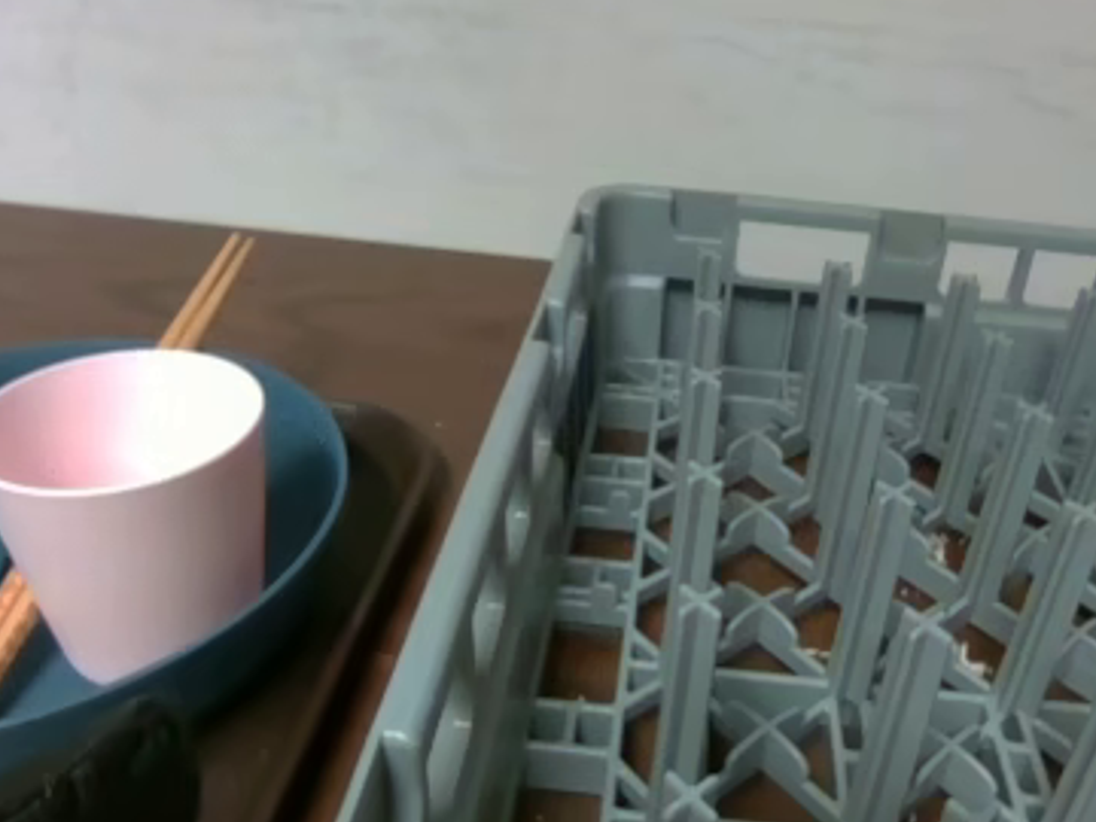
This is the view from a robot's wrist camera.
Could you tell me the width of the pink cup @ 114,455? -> About 0.070 m
